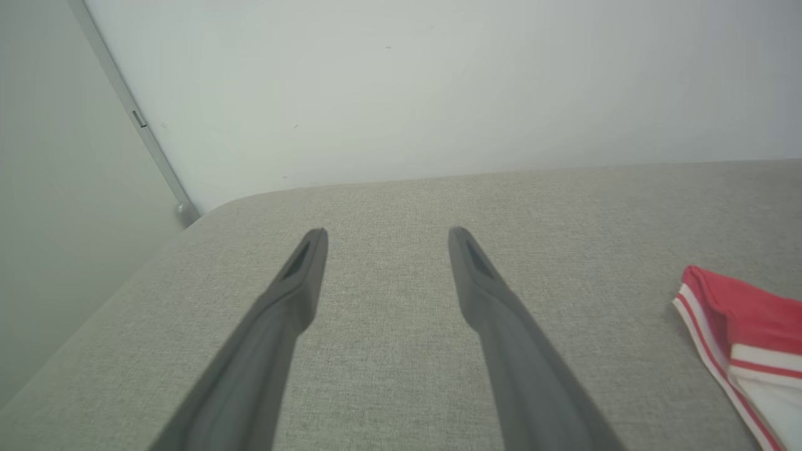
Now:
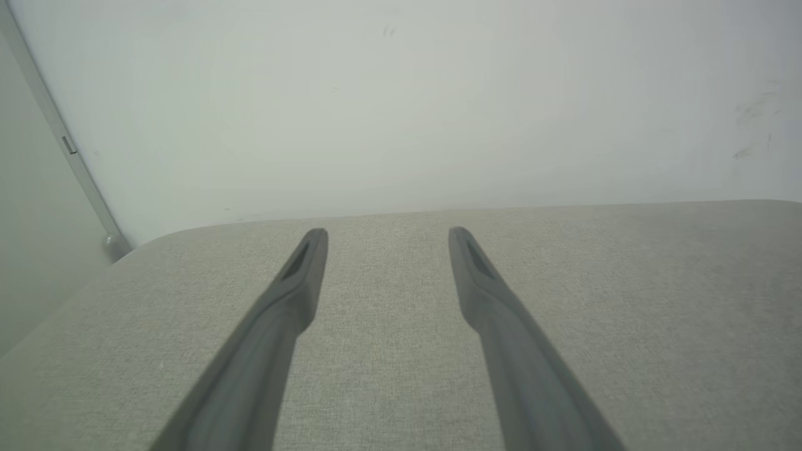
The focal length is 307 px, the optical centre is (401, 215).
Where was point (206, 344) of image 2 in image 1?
hidden
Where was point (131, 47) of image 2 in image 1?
[189, 16]
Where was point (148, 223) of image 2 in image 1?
[214, 192]
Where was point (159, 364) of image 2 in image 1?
[236, 321]
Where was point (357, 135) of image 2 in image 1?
[413, 95]
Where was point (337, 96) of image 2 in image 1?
[392, 53]
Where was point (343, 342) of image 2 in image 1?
[418, 304]
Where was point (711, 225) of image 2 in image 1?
out of view
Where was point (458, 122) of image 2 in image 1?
[526, 75]
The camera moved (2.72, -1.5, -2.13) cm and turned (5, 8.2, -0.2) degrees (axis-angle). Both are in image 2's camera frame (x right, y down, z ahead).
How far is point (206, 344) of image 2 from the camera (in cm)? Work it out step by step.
In image 1: hidden, so can't triangulate
Depth by eye: about 25.6 cm
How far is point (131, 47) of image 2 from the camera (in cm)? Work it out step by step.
In image 1: (189, 16)
Lens distortion: too large to triangulate
Depth by eye: about 52.4 cm
